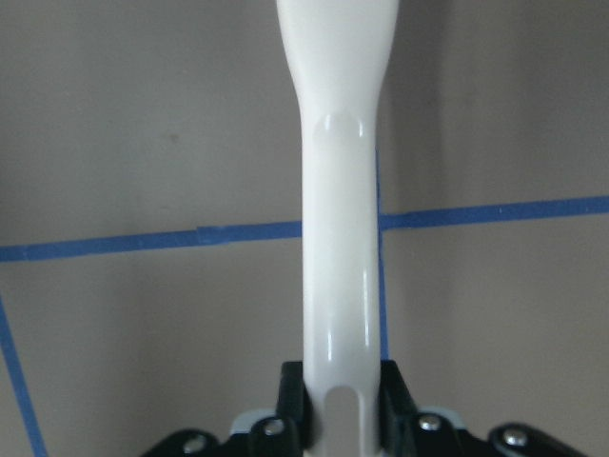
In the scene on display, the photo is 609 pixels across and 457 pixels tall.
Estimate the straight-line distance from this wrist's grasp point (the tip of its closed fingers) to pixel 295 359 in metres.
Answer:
0.120

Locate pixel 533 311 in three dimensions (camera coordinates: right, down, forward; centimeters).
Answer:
(13.2, 5.1, 26.0)

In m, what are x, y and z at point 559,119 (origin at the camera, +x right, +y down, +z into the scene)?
(0.132, -0.056, 0.232)

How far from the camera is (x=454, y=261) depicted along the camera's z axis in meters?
0.255

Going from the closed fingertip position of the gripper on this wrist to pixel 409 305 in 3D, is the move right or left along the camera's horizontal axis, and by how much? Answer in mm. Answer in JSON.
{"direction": "right", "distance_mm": 49}

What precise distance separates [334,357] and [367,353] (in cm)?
1.0

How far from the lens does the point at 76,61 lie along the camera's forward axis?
23.5 cm

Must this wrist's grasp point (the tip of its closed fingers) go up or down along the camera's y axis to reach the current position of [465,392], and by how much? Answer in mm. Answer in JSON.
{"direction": "down", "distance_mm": 45}

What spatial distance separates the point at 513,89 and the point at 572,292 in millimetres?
123

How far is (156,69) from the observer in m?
0.235

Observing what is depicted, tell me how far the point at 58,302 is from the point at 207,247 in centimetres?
10.3

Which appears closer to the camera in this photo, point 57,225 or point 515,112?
point 515,112

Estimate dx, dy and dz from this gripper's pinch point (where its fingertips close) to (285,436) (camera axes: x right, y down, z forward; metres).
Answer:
(-0.017, -0.008, -0.051)

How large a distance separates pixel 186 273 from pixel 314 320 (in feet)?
0.488

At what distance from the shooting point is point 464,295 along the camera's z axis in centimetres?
25.9

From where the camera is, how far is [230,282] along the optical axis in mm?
264

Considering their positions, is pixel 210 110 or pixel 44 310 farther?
pixel 44 310

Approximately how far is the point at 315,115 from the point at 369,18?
3.3cm

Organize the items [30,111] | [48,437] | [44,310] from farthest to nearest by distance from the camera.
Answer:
[48,437], [44,310], [30,111]

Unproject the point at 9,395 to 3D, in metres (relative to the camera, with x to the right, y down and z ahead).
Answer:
(-0.201, 0.114, 0.292)

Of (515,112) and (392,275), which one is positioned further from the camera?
(392,275)

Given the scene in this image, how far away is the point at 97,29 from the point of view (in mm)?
231

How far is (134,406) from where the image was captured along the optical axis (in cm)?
28.9

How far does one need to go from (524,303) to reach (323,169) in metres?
0.187

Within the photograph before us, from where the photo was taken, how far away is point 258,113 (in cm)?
23.8

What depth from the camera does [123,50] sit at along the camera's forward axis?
0.233 m

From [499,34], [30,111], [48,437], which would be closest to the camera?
[499,34]
